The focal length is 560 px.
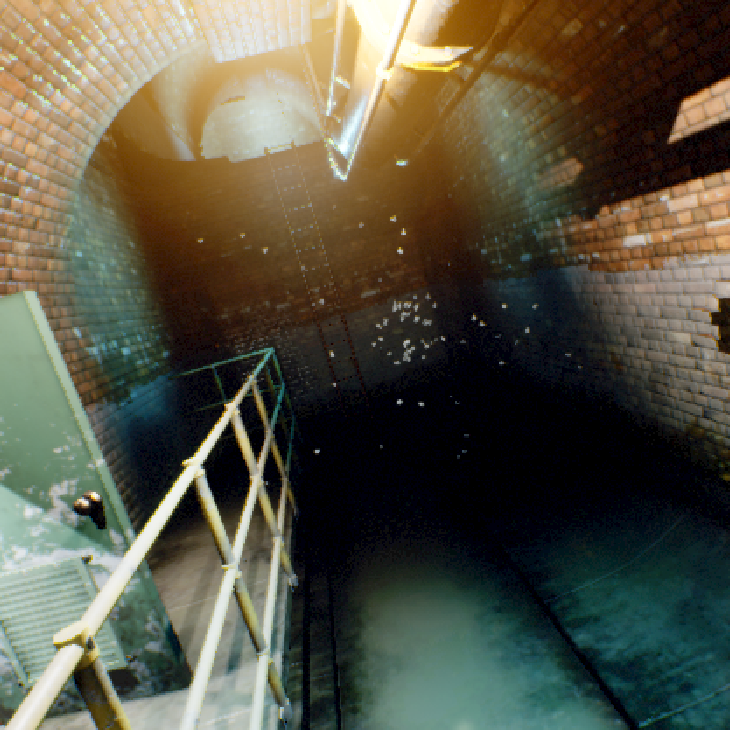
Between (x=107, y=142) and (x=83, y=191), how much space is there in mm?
2036

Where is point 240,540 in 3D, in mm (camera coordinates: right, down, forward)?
(-609, 874, 2745)

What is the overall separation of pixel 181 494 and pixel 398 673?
2.74 m

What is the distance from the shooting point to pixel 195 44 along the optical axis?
15.3 ft

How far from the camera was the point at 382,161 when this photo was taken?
14.3ft

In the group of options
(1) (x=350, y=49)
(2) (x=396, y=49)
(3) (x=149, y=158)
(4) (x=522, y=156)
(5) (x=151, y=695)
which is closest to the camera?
(2) (x=396, y=49)

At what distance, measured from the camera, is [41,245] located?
4402mm

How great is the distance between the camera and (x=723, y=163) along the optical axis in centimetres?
315

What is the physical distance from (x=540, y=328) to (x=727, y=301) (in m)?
3.26

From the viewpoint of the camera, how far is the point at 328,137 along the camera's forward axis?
5.06m

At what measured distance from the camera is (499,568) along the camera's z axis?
4.88 meters

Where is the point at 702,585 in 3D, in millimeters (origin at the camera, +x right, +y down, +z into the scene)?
(2245, 1468, 3497)

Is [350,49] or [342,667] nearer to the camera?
[342,667]

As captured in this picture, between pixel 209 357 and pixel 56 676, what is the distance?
8551 mm

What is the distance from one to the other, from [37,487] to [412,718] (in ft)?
8.69

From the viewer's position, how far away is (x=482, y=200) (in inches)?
292

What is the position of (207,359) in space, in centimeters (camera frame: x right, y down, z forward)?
(-254, -5, 932)

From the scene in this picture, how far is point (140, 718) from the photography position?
2.75 meters

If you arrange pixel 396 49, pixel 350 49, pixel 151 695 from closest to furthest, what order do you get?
pixel 396 49 < pixel 151 695 < pixel 350 49

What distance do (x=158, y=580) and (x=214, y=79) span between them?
17377 millimetres

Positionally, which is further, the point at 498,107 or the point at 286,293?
the point at 286,293

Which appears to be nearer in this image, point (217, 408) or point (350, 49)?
point (350, 49)

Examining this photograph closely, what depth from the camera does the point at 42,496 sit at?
274 cm
